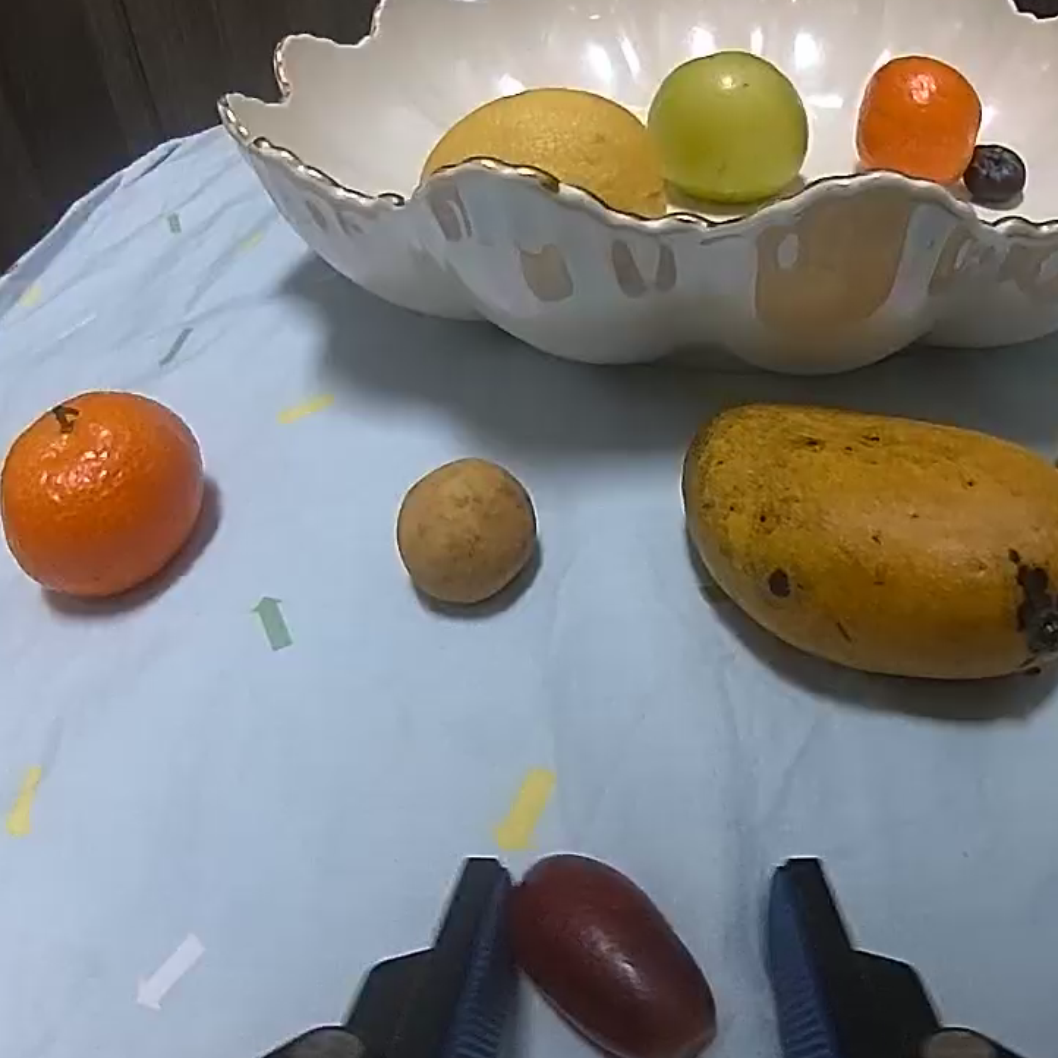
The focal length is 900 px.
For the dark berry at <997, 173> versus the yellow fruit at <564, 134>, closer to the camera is the yellow fruit.
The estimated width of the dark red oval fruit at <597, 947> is 18 mm.
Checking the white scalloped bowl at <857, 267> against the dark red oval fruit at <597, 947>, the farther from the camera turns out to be the white scalloped bowl.
